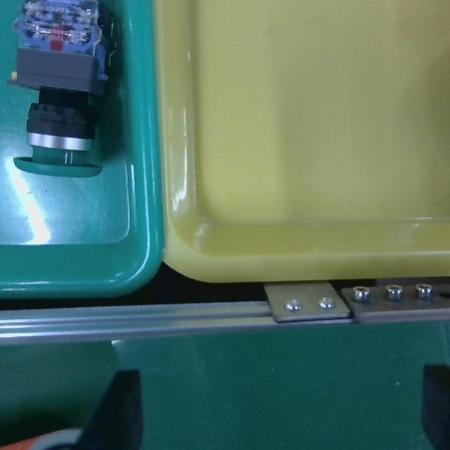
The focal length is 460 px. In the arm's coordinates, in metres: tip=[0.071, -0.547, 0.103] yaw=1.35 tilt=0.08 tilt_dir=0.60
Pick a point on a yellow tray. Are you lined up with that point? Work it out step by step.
Yellow tray: pixel (325, 156)
Going straight down, the gripper lands at: (267, 332)
Offset right in the picture ≈ 0.039 m
Offset up in the picture ≈ 0.070 m
Picture right, in the arm's axes = (cos(yaw), sin(yaw)) = (cos(1.35), sin(1.35)) = (0.219, 0.976)
Picture up, in the arm's axes = (-sin(yaw), cos(yaw)) = (-0.976, 0.219)
Move = offset right × picture right + offset up × picture up = 0.039 × (0.219, 0.976) + 0.070 × (-0.976, 0.219) = (-0.060, 0.053) m
New position = tip + move = (0.071, -0.547) + (-0.060, 0.053) = (0.011, -0.494) m
Distance to move = √((-0.060)² + 0.053²) = 0.080 m
Lined up (within 0.02 m)? 0.080 ≥ 0.02, so no
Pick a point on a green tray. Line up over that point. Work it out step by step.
Green tray: pixel (10, 232)
Going straight down, the gripper lands at: (267, 332)
Offset right in the picture ≈ -0.129 m
Offset up in the picture ≈ 0.035 m
Picture right, in the arm's axes = (cos(yaw), sin(yaw)) = (cos(1.35), sin(1.35)) = (0.219, 0.976)
Picture up, in the arm's axes = (-sin(yaw), cos(yaw)) = (-0.976, 0.219)
Move = offset right × picture right + offset up × picture up = -0.129 × (0.219, 0.976) + 0.035 × (-0.976, 0.219) = (-0.062, -0.118) m
New position = tip + move = (0.071, -0.547) + (-0.062, -0.118) = (0.009, -0.665) m
Distance to move = √((-0.062)² + (-0.118)²) = 0.133 m
Lined up before moving (within 0.02 m)? 0.133 ≥ 0.02, so no
